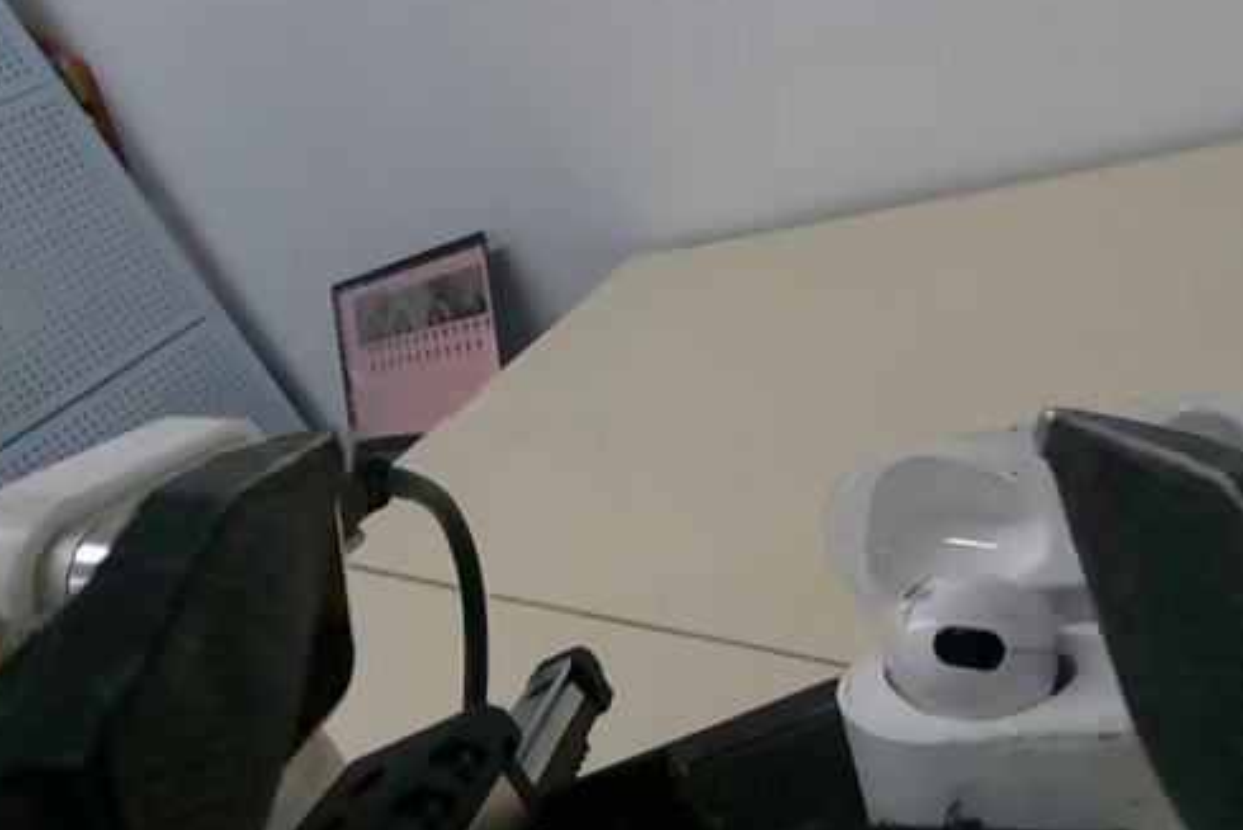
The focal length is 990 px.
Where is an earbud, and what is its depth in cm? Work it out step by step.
Position in the image: (970, 643)
Endpoints: (884, 647), (1056, 647)
Span in the image = 1056 − 884 = 172 px
True span ≈ 1.9 cm
Distance = focal length × true span ÷ span in the image = 990 × 1.9 ÷ 172 = 10.9 cm
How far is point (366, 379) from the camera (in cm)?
117.2
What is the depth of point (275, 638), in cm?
8.1
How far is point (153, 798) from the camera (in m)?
0.063
